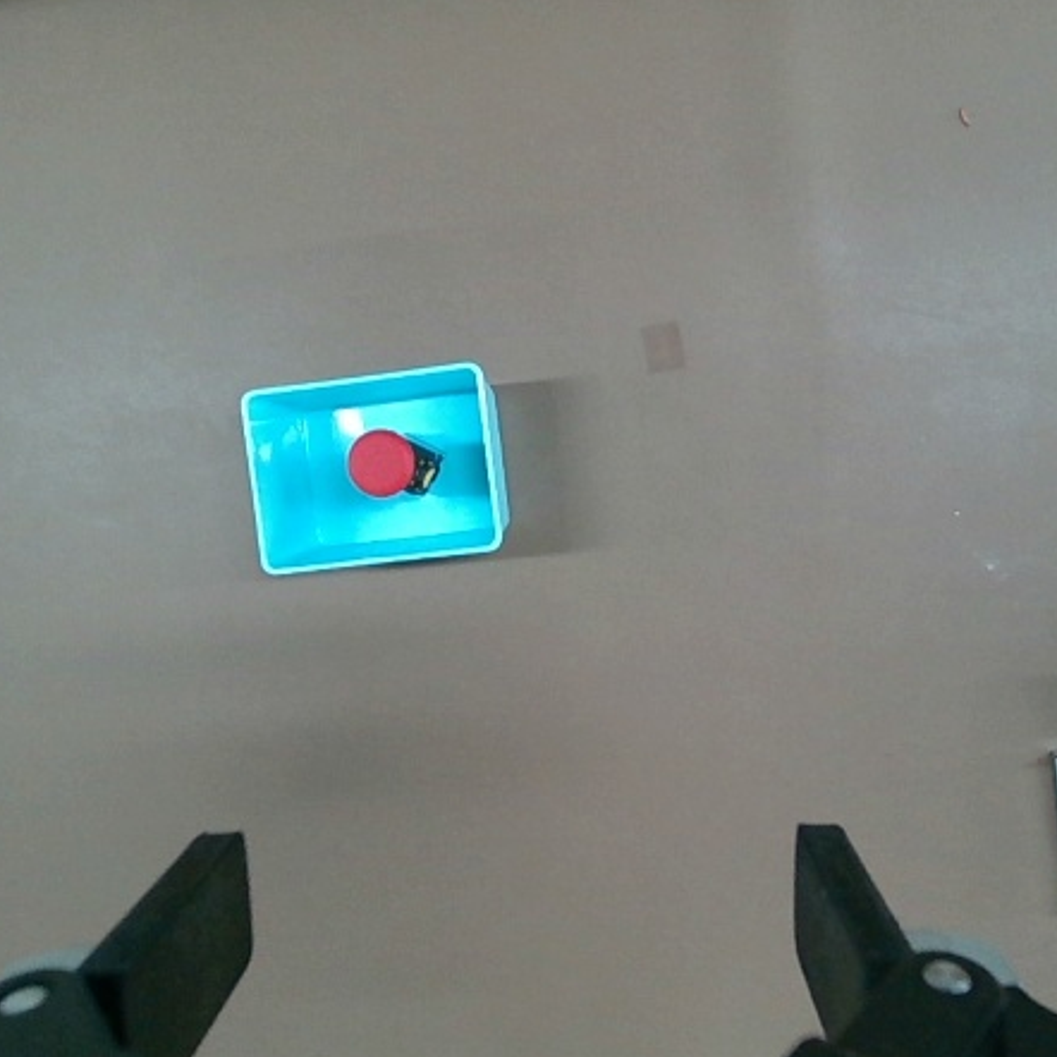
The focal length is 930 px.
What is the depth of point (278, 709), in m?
0.614
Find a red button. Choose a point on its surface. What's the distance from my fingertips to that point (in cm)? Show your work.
Where the fingertips would meet: pixel (528, 851), depth ≈ 16.4 cm
Red button: pixel (383, 460), depth ≈ 52.1 cm
Ahead = object depth - fingertip depth = 52.1 - 16.4 = 35.7 cm
Right of the fingertips ≈ -10.3 cm
Down from the fingertips ≈ -8.5 cm
Distance = sqrt(ahead^2 + right^2 + down^2) = sqrt(35.7^2 + (-10.3)^2 + (-8.5)^2) = 38.1 cm
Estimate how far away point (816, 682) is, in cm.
58.5
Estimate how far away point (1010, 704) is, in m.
0.575
